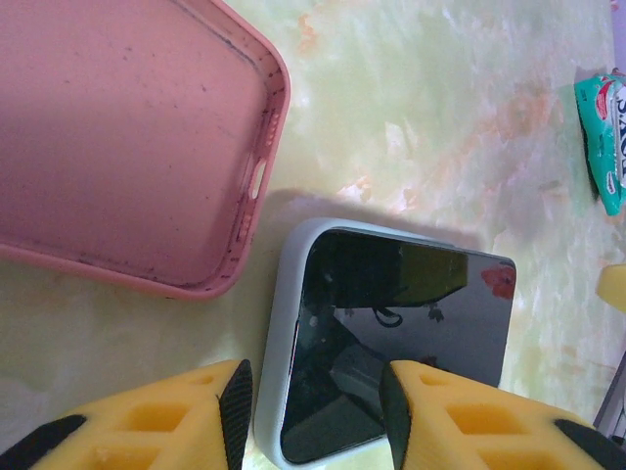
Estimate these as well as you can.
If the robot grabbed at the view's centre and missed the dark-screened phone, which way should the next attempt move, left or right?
right
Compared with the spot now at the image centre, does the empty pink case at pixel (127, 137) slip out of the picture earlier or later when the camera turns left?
later
